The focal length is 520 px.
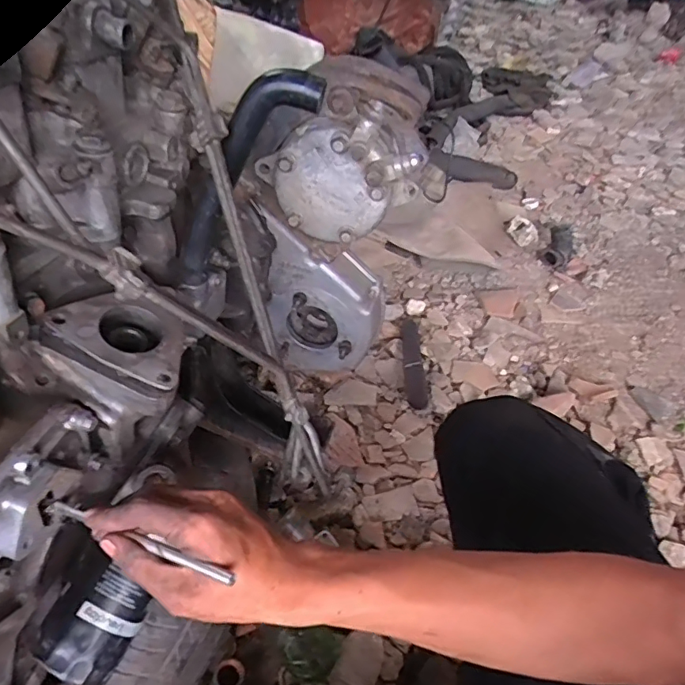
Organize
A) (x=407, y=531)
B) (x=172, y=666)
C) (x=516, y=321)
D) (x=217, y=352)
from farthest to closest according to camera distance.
(x=516, y=321) > (x=407, y=531) > (x=217, y=352) > (x=172, y=666)

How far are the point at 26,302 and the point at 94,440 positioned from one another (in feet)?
0.380

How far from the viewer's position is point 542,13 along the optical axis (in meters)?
2.314

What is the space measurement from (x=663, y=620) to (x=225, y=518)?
0.876 feet

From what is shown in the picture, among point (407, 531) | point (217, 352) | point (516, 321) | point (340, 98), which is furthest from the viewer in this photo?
point (516, 321)

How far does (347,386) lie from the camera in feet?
3.067

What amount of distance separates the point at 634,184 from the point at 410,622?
4.785 ft

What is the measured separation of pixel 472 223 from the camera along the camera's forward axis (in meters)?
1.222

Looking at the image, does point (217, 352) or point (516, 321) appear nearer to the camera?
point (217, 352)

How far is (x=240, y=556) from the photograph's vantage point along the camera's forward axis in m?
0.318

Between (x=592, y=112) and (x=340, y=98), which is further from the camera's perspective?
(x=592, y=112)

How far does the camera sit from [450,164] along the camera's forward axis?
1.372 metres

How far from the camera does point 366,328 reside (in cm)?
63.6

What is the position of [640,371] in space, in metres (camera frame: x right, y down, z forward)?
(0.563, 0.055, 0.974)

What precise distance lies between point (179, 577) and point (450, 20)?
1.799 meters

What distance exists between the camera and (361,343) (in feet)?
2.123

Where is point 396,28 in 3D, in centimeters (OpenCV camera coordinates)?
(15.9, -92.0, 151.3)

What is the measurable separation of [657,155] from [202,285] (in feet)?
5.343

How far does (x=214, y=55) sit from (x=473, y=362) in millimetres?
814

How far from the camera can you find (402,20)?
5.018ft

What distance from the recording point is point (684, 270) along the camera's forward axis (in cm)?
117.6

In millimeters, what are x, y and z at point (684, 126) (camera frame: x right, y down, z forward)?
(1148, -726, 1730)

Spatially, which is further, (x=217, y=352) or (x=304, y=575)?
(x=217, y=352)
